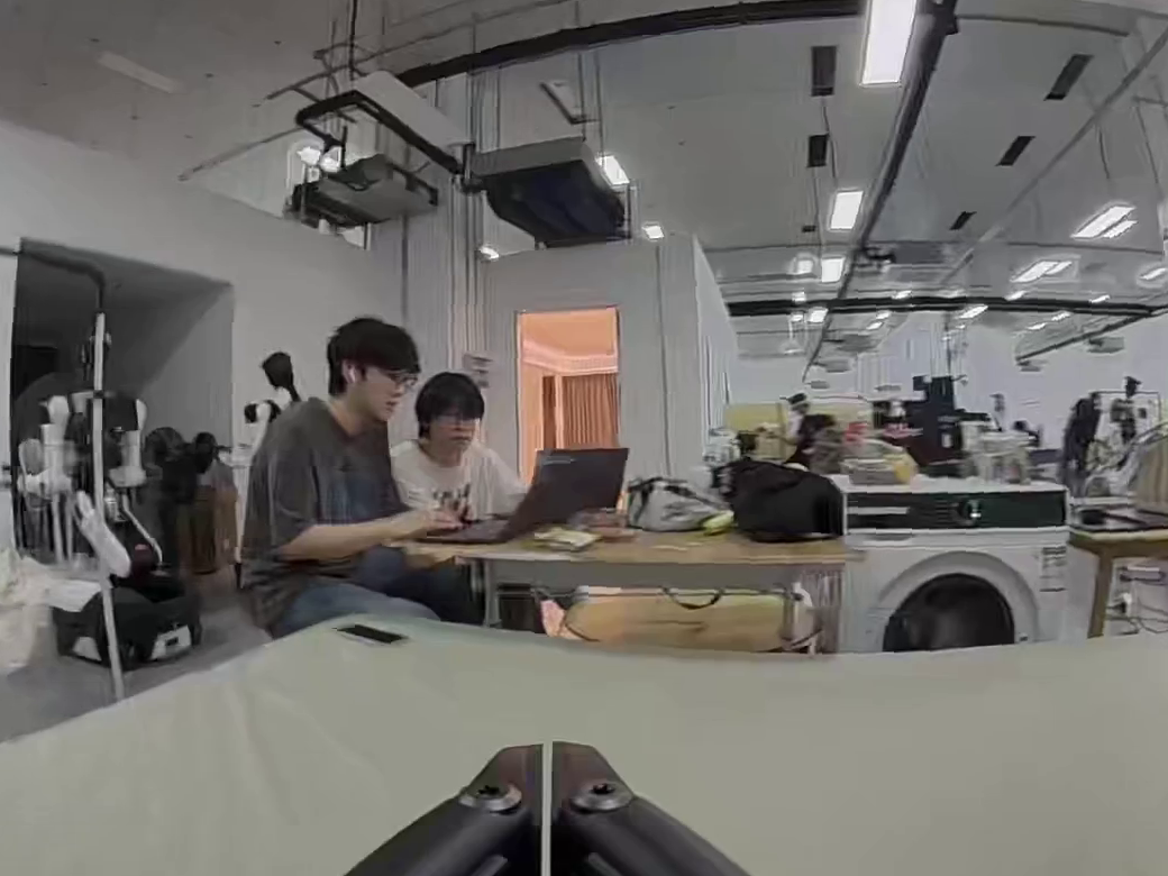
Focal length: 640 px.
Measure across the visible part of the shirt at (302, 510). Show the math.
Actual size: about 53.4 cm
Edge pixels: (244, 583), (369, 427)
Apparent size = sqrt((369 - 244)^2 + (583 - 427)^2) = 200 px
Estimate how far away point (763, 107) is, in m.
6.667
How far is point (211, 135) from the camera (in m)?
6.238
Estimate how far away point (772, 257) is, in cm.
807.8
